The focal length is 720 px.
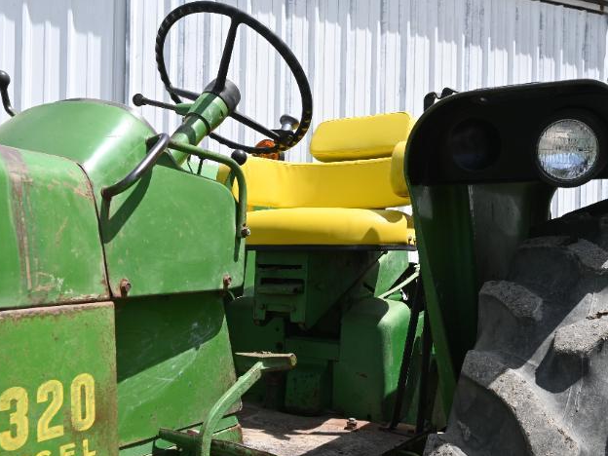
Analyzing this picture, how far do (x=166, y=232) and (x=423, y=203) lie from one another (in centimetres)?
57

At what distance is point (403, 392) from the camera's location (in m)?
2.00

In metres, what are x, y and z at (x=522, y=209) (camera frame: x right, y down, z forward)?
(0.51, -0.04, 1.67)

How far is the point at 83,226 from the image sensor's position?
1.28 metres

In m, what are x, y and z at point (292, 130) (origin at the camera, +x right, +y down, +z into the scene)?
(-0.04, -0.37, 2.72)

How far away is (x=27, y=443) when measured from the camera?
1.14 m

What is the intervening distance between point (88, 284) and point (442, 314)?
0.82m

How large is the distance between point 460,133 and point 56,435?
100 centimetres

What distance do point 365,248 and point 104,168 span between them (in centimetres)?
106

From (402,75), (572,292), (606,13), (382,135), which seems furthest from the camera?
(606,13)

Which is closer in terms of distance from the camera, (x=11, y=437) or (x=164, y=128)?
(x=11, y=437)

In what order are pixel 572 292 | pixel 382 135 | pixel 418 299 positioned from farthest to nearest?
pixel 382 135
pixel 418 299
pixel 572 292

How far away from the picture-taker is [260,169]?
9.68 ft

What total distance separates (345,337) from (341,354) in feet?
0.18

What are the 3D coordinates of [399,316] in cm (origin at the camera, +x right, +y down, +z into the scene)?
(30, 28, 227)

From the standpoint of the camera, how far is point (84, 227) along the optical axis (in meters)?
1.28

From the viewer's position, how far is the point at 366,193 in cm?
287

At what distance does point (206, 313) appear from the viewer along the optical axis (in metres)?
1.65

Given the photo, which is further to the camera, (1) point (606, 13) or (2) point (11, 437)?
(1) point (606, 13)

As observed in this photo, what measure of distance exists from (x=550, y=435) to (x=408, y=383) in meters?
1.25

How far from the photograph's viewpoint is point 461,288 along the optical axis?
1.68 metres

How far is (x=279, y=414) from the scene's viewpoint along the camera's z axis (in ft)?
7.18

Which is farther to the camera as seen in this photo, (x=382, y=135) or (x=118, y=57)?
(x=118, y=57)
